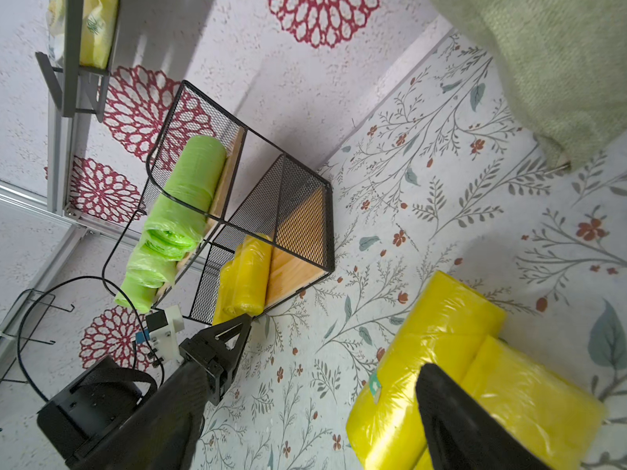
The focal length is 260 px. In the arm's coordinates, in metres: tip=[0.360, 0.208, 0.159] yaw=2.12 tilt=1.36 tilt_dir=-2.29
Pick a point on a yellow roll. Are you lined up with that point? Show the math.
Yellow roll: pixel (552, 416)
Going straight down, the gripper lands at: (510, 425)
Gap right in the picture ≈ 0.036 m
Gap up in the picture ≈ -0.004 m
Picture right, in the arm's axes = (cos(yaw), sin(yaw)) = (cos(2.12), sin(2.12)) = (-0.522, 0.853)
Picture up, in the arm's axes = (-sin(yaw), cos(yaw)) = (-0.853, -0.522)
Move = gap right × picture right + gap up × picture up = 0.036 × (-0.522, 0.853) + (-0.004) × (-0.853, -0.522) = (-0.015, 0.033) m
Goal = tip + move = (0.360, 0.208) + (-0.015, 0.033) = (0.345, 0.241) m
Length of the move = √((-0.015)² + 0.033²) = 0.036 m
Lined up (within 0.02 m)? 0.036 ≥ 0.02, so no
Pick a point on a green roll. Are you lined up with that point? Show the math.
Green roll: pixel (150, 268)
Going straight down, the gripper lands at: (510, 425)
Gap right in the picture ≈ -0.265 m
Gap up in the picture ≈ 0.165 m
Picture right, in the arm's axes = (cos(yaw), sin(yaw)) = (cos(2.12), sin(2.12)) = (-0.522, 0.853)
Picture up, in the arm's axes = (-sin(yaw), cos(yaw)) = (-0.853, -0.522)
Move = gap right × picture right + gap up × picture up = -0.265 × (-0.522, 0.853) + 0.165 × (-0.853, -0.522) = (-0.002, -0.312) m
Goal = tip + move = (0.360, 0.208) + (-0.002, -0.312) = (0.358, -0.104) m
Length of the move = √((-0.002)² + (-0.312)²) = 0.312 m
Lined up (within 0.02 m)? 0.312 ≥ 0.02, so no
